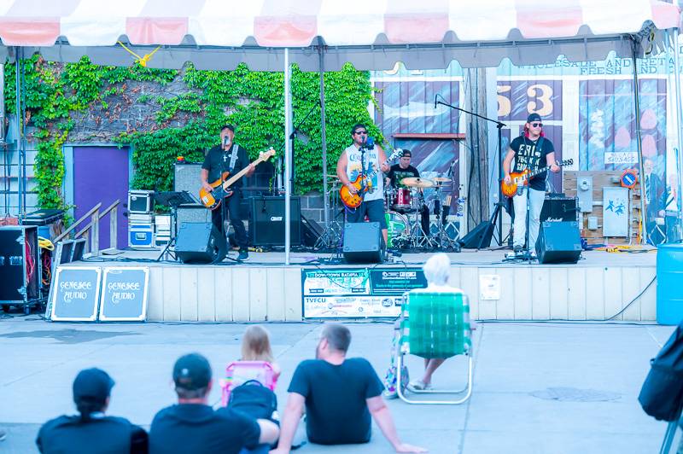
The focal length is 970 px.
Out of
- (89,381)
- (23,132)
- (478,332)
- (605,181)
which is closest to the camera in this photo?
(89,381)

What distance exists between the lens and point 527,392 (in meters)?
7.55

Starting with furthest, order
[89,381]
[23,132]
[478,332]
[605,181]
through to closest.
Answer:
[605,181] > [23,132] > [478,332] > [89,381]

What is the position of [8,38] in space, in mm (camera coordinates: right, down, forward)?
(-3704, -2092, 10727)

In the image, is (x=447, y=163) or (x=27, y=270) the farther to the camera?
(x=447, y=163)

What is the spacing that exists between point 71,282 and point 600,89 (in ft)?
31.8

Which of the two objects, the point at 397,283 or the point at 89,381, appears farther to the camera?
the point at 397,283

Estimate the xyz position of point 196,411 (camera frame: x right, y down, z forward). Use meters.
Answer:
(-0.65, 0.83, 4.34)

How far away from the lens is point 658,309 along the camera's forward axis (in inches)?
429

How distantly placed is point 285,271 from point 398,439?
6.01 meters

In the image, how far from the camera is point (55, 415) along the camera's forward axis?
7000 mm

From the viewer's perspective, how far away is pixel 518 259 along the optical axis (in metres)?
12.0

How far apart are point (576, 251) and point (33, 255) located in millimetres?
6885

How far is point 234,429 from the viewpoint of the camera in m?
4.40

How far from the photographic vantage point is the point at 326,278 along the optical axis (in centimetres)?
1152

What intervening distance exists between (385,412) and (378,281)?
18.7 feet

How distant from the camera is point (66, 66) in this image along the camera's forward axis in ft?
58.6

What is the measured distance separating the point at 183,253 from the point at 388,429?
21.5 feet

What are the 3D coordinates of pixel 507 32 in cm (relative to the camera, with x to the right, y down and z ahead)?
(178, -209, 1033)

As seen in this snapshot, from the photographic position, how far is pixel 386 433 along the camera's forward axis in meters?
5.75

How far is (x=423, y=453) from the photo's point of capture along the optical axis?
5.80 metres

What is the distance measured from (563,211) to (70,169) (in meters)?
9.12

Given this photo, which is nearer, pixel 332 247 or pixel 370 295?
pixel 370 295
